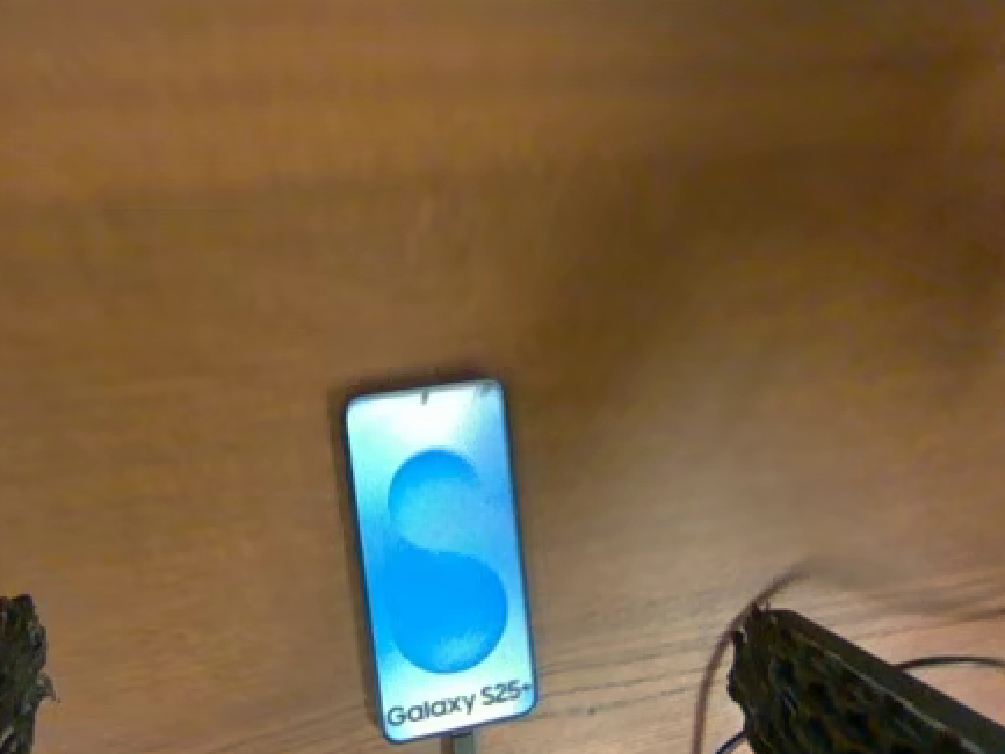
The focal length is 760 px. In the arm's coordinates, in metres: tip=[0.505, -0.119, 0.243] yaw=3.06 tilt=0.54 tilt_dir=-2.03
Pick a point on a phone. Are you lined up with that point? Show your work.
Phone: at (425, 432)
Spot straight below the gripper: (278, 477)
Gap right in the image: about 0.064 m
Gap up in the image: about 0.021 m
Image right, in the arm's axes = (cos(yaw), sin(yaw)) = (cos(3.06), sin(3.06)) = (-0.997, 0.082)
Image up, in the arm's axes = (-sin(yaw), cos(yaw)) = (-0.082, -0.997)
Move = gap right * image right + gap up * image up = 0.064 * (-0.997, 0.082) + 0.021 * (-0.082, -0.997) = (-0.066, -0.016) m
Target = tip + move = (0.505, -0.119) + (-0.066, -0.016) = (0.439, -0.135) m
Length of the move = sqrt((-0.066)^2 + (-0.016)^2) = 0.068 m
Lined up (within 0.02 m)? 0.068 >= 0.02, so no
